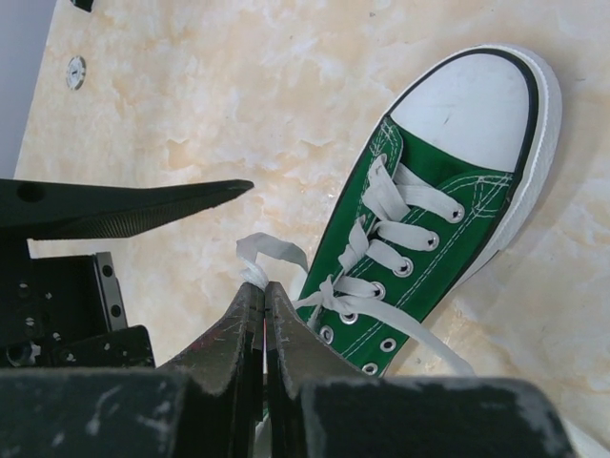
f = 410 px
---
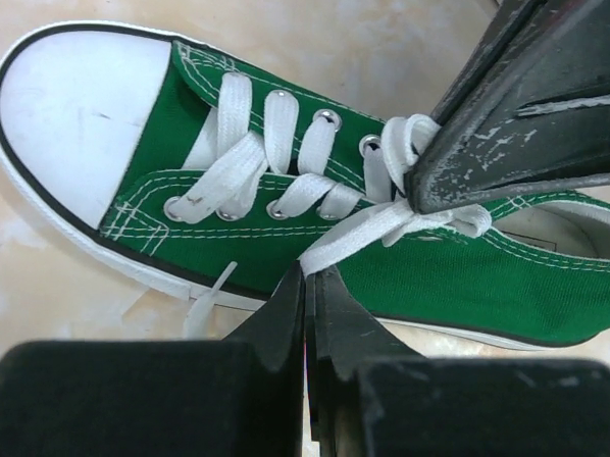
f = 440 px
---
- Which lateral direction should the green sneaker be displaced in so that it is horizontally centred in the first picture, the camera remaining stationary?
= left
